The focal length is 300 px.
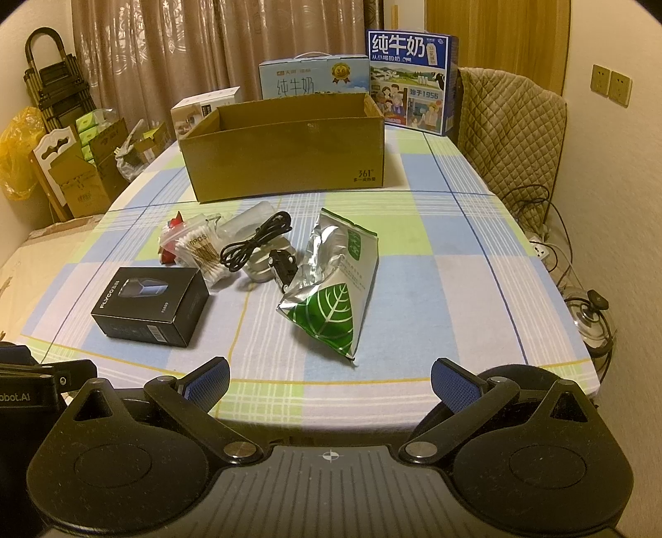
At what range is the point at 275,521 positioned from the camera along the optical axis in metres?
0.04

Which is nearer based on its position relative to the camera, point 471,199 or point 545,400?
point 545,400

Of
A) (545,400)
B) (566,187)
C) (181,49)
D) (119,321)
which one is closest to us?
(545,400)

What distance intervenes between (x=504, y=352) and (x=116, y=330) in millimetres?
419

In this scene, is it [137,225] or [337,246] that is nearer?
[337,246]

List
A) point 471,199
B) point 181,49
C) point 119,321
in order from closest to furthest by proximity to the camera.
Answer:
1. point 119,321
2. point 471,199
3. point 181,49

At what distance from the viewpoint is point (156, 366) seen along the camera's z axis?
10.96 inches

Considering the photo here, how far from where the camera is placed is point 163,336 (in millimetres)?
283

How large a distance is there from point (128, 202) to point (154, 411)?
0.65 m

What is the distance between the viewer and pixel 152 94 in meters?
1.34

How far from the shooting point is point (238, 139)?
42.7 centimetres

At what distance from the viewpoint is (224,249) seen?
32.5cm

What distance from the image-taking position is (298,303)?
272 millimetres

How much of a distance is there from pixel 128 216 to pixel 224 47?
1304 millimetres

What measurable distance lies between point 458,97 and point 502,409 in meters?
0.88

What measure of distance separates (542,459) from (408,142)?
2.398 feet

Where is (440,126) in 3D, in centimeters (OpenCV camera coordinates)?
(27.7, -40.5, 67.5)

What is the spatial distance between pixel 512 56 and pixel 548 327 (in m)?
0.85

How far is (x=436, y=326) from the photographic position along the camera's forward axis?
30.2cm

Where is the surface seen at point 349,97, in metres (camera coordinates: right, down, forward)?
(0.039, -0.395, 0.560)

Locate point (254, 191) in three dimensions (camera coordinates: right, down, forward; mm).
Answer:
(-130, -163, 500)

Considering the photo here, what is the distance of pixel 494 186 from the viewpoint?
85.0cm

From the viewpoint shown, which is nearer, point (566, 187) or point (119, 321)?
point (119, 321)
